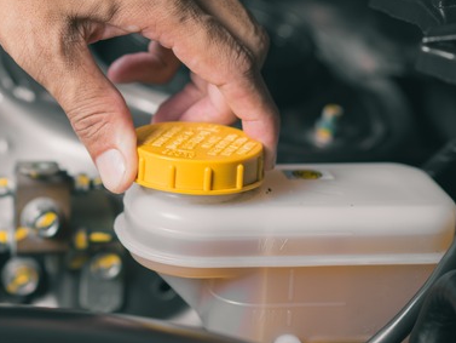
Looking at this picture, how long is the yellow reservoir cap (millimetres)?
49 millimetres.
